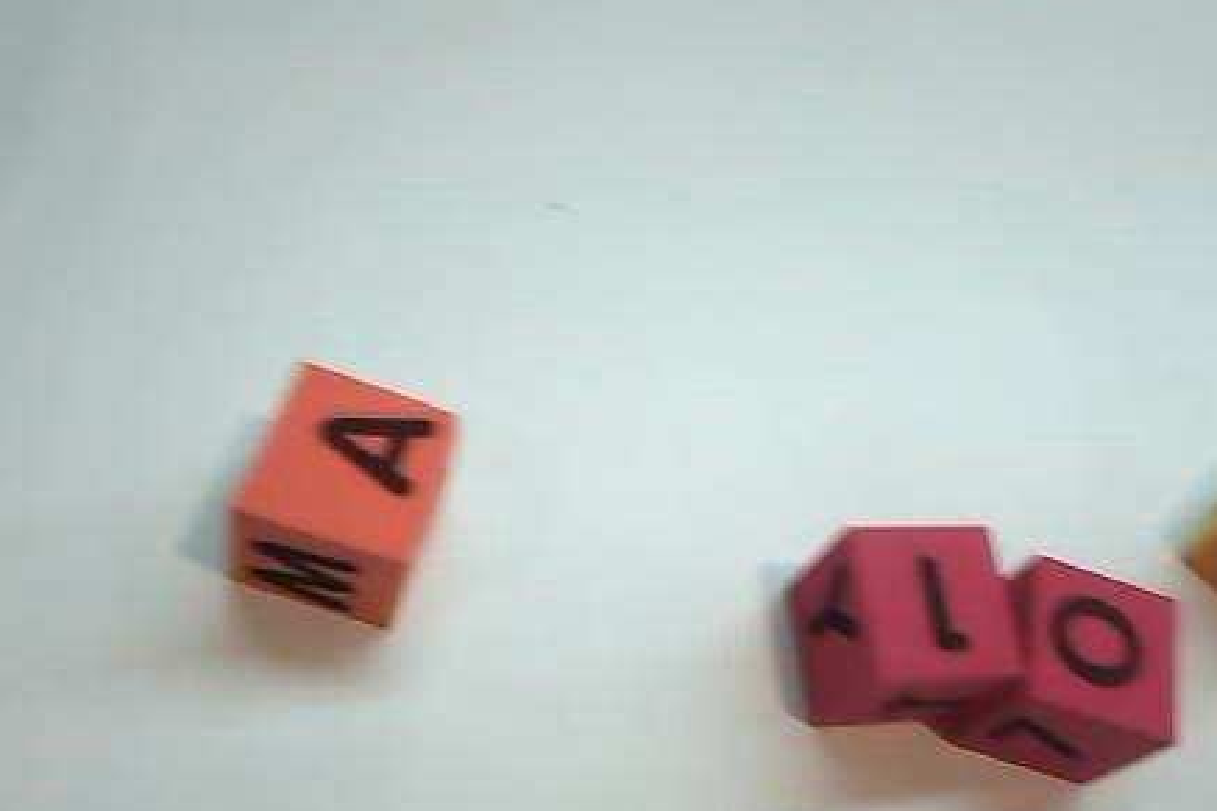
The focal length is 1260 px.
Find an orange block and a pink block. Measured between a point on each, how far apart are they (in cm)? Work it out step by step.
Orange block: at (332, 505), depth ≈ 34.5 cm
Pink block: at (903, 606), depth ≈ 37.9 cm
Difference in the image plane ≈ 16.5 cm
Depth difference = 37.9 - 34.5 = 3.4 cm
Total distance = sqrt(difference in the image plane^2 + depth difference^2) = sqrt(16.5^2 + 3.4^2) = 16.8 cm
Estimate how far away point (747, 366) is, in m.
0.470
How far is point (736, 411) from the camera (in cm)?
45.9
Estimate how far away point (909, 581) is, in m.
0.384
